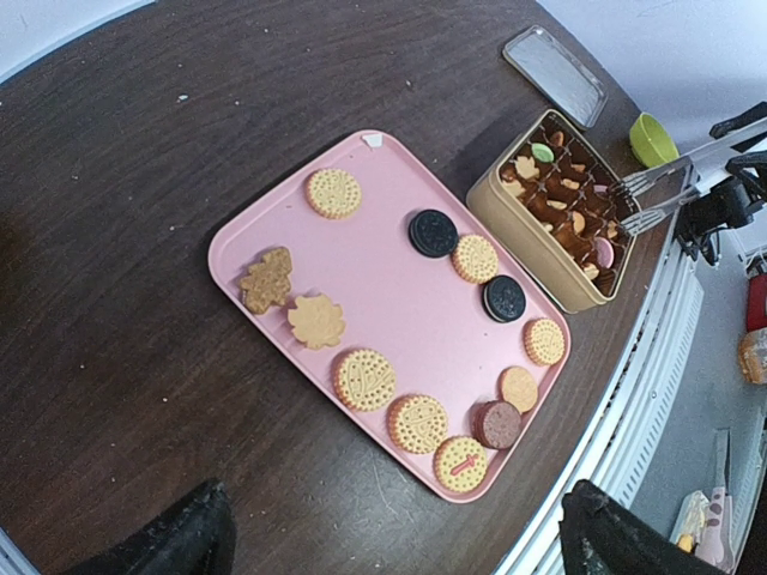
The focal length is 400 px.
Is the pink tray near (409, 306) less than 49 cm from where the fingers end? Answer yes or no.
Yes.
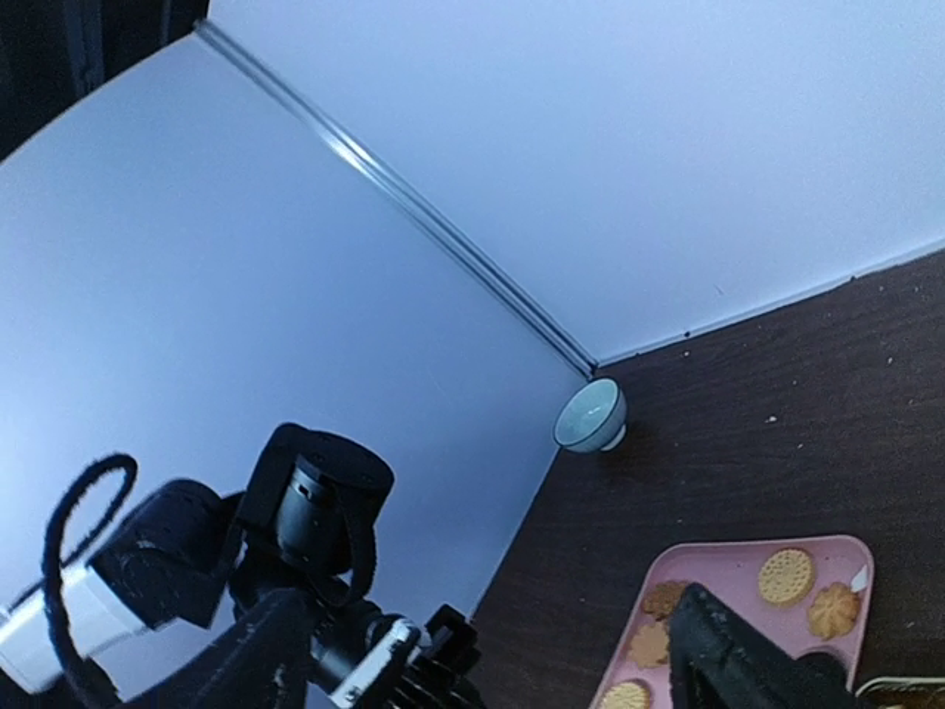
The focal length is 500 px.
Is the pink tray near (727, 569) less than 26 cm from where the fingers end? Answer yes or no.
No.
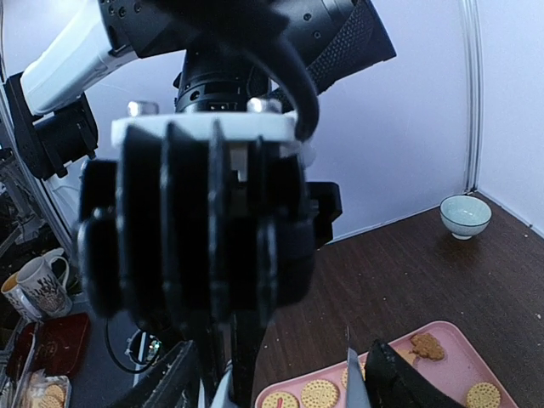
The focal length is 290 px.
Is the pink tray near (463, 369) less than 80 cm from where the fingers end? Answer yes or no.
Yes.
